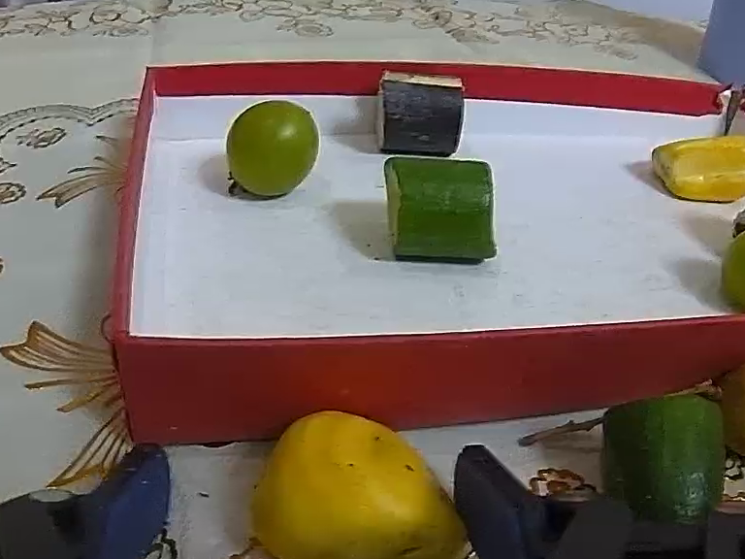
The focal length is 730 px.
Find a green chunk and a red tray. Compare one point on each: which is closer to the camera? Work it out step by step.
Green chunk: at (439, 199), depth ≈ 22.4 cm
Red tray: at (450, 339), depth ≈ 15.8 cm
Compare the depths: 15.8 < 22.4
Closer: red tray
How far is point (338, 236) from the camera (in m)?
0.252
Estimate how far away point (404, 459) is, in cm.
14.9
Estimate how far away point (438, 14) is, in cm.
51.5
